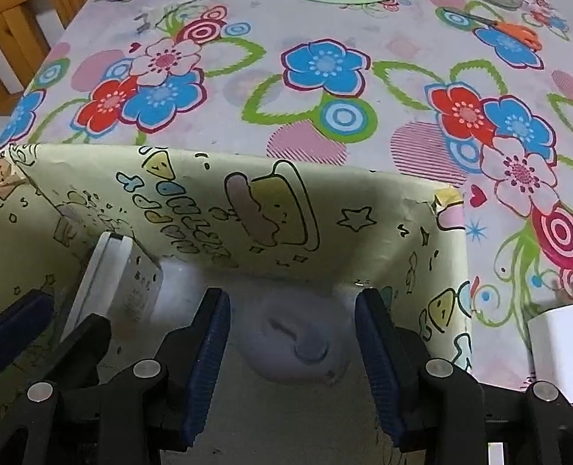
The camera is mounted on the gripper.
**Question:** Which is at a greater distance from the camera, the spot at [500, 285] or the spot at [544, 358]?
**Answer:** spot at [500, 285]

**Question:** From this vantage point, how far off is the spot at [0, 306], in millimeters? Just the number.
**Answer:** 130

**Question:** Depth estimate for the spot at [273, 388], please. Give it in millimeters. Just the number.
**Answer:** 172

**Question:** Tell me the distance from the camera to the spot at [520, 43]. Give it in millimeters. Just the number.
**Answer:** 314

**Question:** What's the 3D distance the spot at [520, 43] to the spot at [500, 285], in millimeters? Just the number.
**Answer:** 306

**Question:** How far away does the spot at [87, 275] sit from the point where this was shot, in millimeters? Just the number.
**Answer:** 152

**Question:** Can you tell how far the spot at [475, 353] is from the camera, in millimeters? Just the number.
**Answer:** 179

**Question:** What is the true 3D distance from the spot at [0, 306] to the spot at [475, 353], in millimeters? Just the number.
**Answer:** 246

